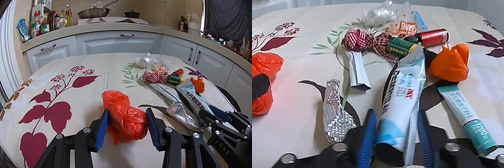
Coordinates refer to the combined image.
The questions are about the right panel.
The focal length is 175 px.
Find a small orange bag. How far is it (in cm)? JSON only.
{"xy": [450, 64], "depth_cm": 17.2}
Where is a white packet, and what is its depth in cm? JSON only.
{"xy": [358, 70], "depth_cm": 18.6}
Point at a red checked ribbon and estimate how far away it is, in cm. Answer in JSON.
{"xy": [358, 38], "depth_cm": 22.7}
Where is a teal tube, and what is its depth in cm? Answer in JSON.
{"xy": [470, 115], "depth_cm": 14.0}
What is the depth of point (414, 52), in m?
0.201
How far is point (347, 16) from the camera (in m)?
0.384
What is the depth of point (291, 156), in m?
0.065
